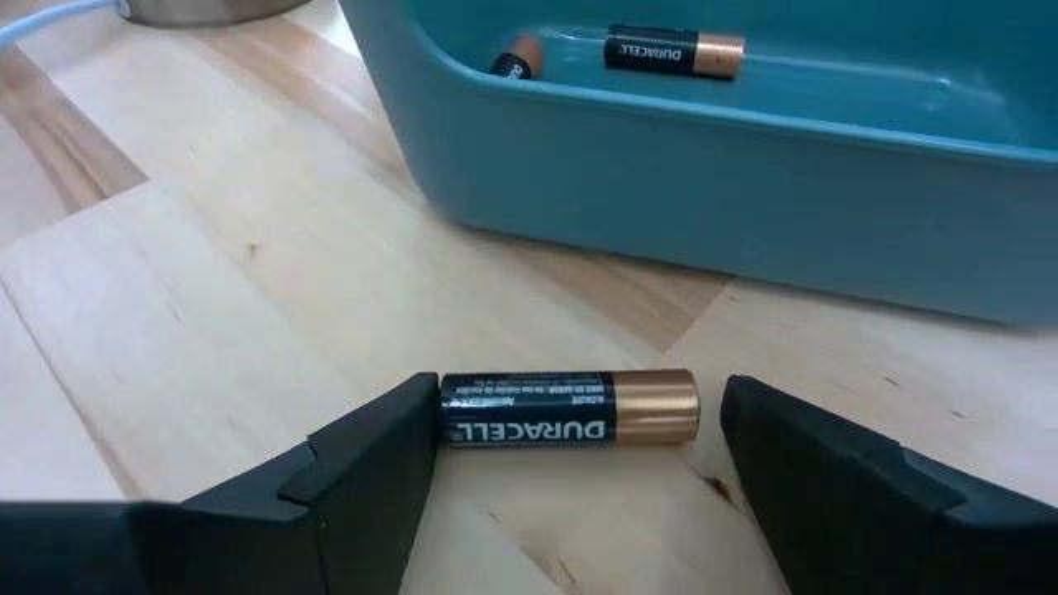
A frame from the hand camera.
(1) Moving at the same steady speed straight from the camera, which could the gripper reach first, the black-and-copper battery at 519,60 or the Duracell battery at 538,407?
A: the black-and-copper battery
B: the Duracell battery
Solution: B
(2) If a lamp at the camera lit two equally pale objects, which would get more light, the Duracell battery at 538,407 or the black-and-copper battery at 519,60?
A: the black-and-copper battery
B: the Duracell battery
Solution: B
